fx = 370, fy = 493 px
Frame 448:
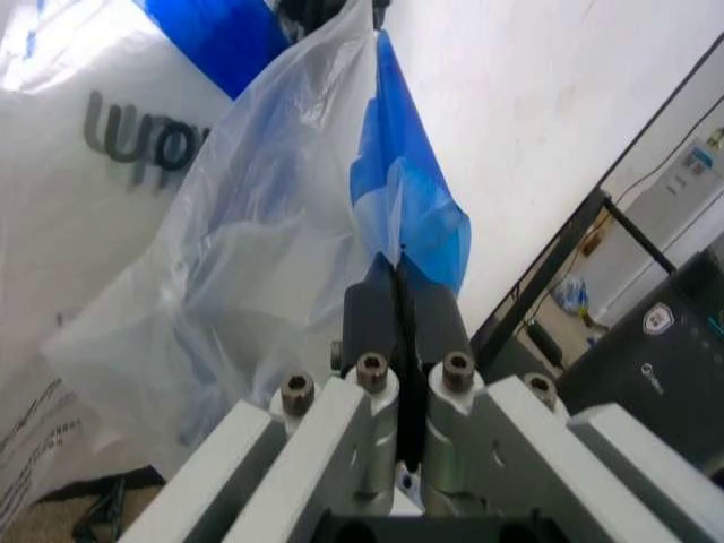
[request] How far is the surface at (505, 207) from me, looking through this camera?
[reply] The surface at (505, 207) sits about 51.1 cm away.
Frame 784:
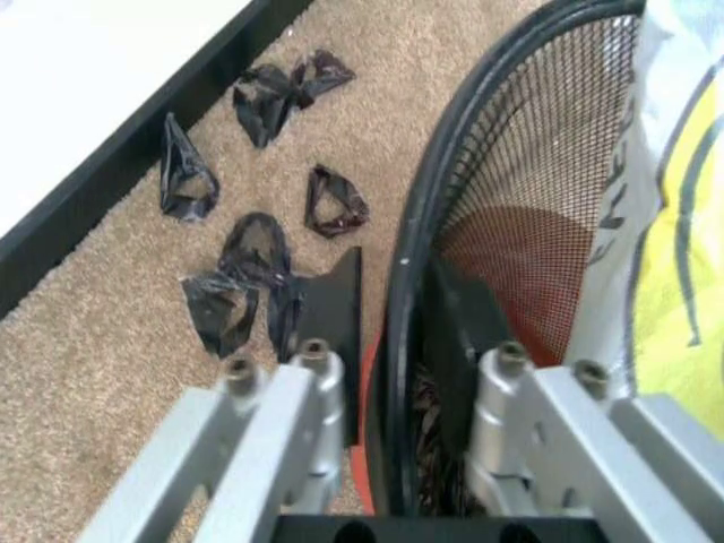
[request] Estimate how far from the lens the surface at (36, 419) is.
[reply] 29.5 cm or so.
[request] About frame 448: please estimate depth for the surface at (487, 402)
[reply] That's 7.6 cm.
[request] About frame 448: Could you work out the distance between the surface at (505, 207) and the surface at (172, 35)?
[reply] I'd say 43.3 cm.
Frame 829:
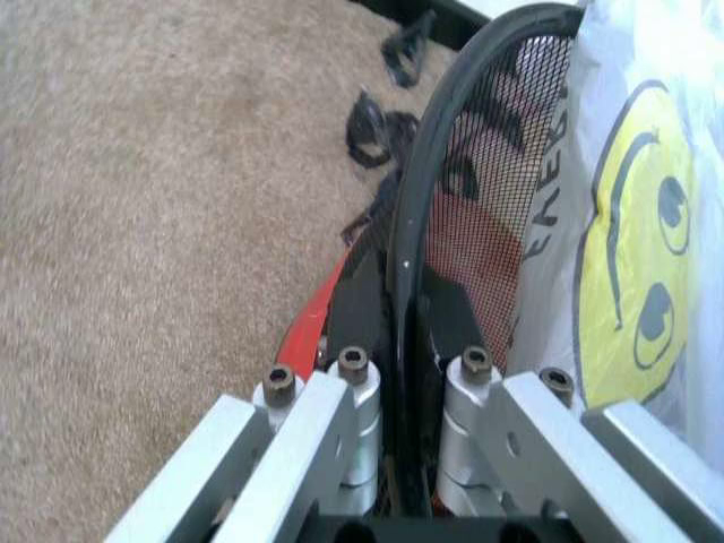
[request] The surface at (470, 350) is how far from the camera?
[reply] Around 9.2 cm.
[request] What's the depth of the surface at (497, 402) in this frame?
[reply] 7.9 cm.
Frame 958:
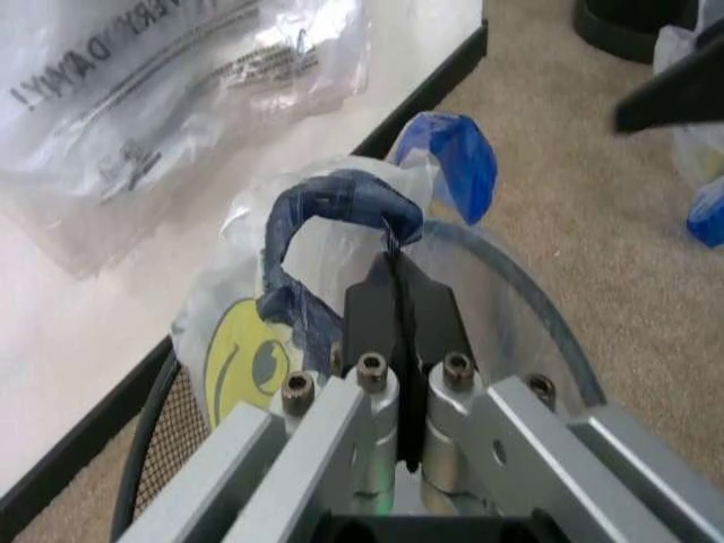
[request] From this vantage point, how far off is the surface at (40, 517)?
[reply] It's 46.3 cm away.
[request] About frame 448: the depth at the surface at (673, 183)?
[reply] It's roughly 242.0 cm from the lens.
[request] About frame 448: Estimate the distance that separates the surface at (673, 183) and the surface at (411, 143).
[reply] Around 311.5 cm.
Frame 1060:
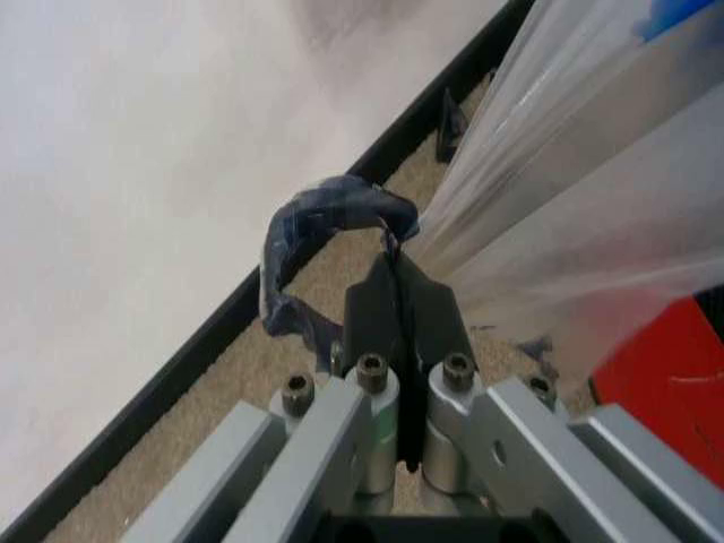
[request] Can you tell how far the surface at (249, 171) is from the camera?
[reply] It's roughly 38.5 cm from the lens.
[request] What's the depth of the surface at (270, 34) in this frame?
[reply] Its depth is about 32.8 cm.
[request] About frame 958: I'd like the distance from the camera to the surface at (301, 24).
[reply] Around 34.1 cm.
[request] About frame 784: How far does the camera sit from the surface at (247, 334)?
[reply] Depth: 33.6 cm.
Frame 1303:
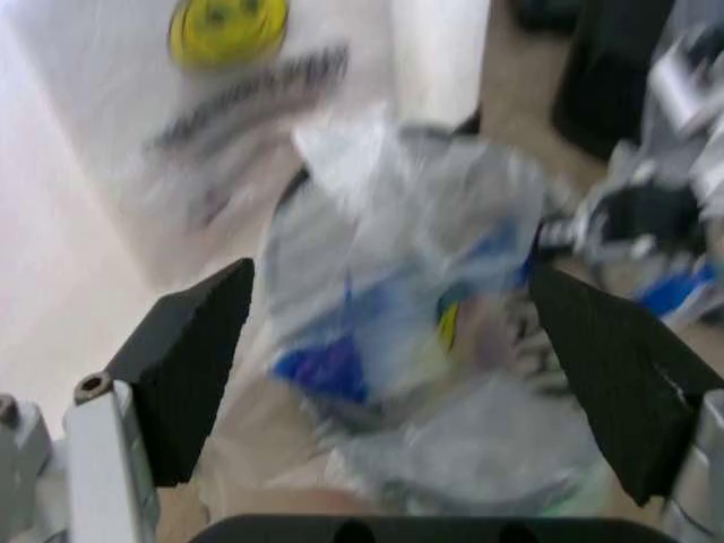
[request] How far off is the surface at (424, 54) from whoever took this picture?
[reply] Looks like 61.9 cm.
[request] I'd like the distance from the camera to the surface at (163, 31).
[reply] 33.0 cm or so.
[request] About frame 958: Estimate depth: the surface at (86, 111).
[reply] Roughly 29.6 cm.
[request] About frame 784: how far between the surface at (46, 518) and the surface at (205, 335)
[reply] Roughly 15.2 cm.
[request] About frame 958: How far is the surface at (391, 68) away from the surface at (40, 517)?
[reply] It's about 66.5 cm.
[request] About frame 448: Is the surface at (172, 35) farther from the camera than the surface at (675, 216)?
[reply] no
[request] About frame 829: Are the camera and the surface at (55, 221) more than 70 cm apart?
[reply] no
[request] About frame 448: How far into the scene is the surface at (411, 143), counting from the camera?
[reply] Roughly 14.1 cm.
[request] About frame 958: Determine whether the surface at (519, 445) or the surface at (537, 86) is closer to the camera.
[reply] Closer: the surface at (519, 445)
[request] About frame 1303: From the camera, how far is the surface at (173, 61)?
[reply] The camera is 34.6 cm from the surface at (173, 61).
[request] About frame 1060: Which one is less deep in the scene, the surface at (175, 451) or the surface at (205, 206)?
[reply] Should be the surface at (205, 206).
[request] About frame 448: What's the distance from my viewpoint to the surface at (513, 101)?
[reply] Roughly 40.2 cm from the viewpoint.
